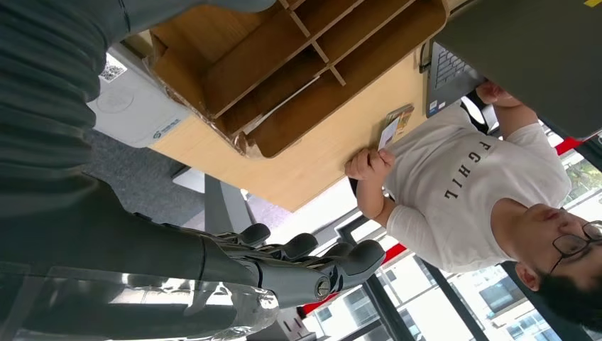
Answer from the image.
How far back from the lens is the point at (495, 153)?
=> 78.6 centimetres
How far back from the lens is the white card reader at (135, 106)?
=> 30.1 centimetres
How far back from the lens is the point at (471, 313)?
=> 303.3 centimetres
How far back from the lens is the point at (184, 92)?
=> 23.6 centimetres
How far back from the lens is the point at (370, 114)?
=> 56.8 centimetres
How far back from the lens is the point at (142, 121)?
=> 31.9 centimetres
